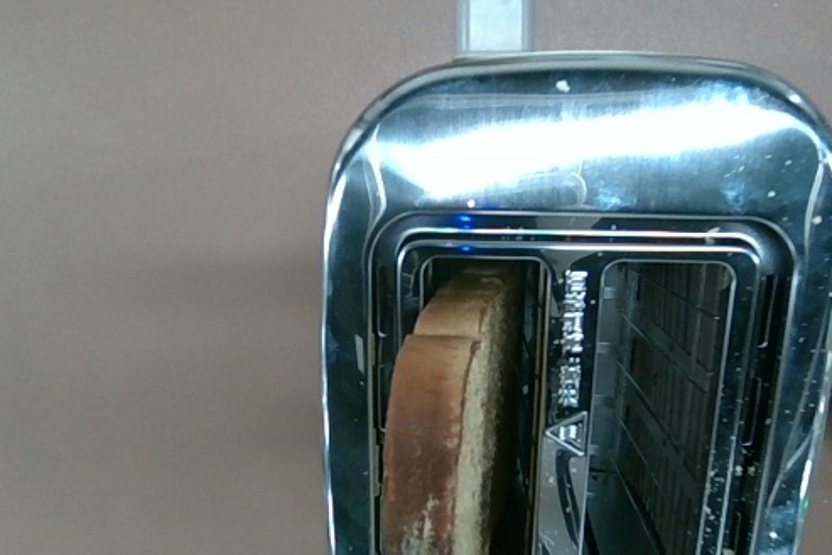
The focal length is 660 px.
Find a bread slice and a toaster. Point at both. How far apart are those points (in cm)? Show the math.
Bread slice: pixel (449, 402), depth ~ 15.9 cm
Toaster: pixel (664, 194), depth ~ 17.8 cm
Offset across the image ~ 8.1 cm
Depth offset = 17.8 - 15.9 = 1.9 cm
Total distance = sqrt(offset across the image**2 + depth offset**2) = sqrt(8.1**2 + 1.9**2) = 8.3 cm
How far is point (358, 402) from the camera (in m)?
0.200
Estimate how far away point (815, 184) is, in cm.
17.6
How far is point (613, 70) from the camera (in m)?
0.175
